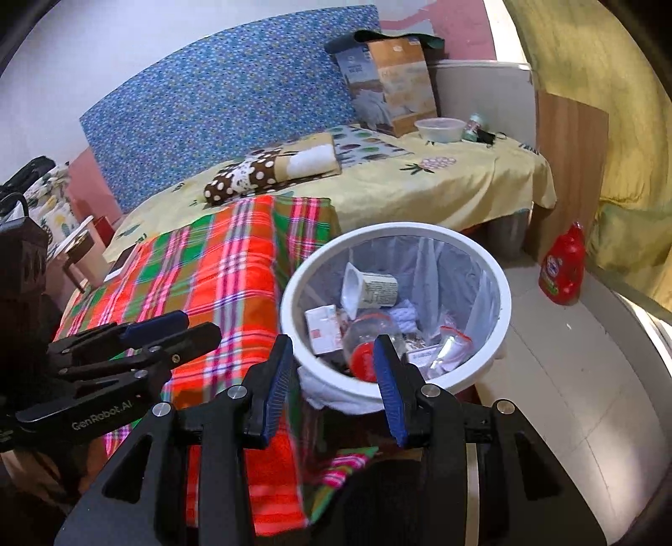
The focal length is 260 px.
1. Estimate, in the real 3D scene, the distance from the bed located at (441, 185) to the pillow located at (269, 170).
52.3 cm
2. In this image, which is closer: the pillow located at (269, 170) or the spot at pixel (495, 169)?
the spot at pixel (495, 169)
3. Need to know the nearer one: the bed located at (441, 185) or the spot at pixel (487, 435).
the spot at pixel (487, 435)
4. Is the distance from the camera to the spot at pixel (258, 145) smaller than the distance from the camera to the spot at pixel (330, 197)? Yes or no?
no
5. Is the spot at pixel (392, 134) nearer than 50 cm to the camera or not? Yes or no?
no
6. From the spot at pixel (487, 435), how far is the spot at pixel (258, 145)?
157.4 cm
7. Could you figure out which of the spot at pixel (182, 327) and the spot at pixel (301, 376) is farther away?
the spot at pixel (301, 376)
